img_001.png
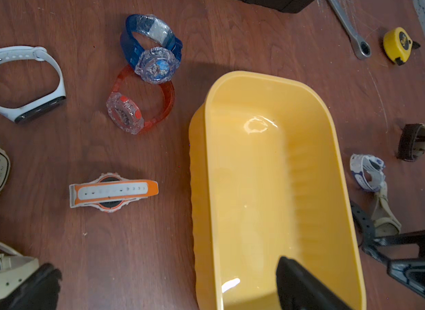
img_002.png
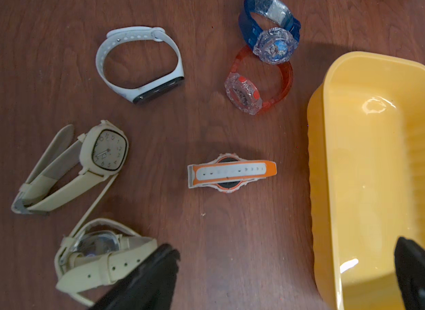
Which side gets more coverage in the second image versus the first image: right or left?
left
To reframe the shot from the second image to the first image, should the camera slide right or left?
right
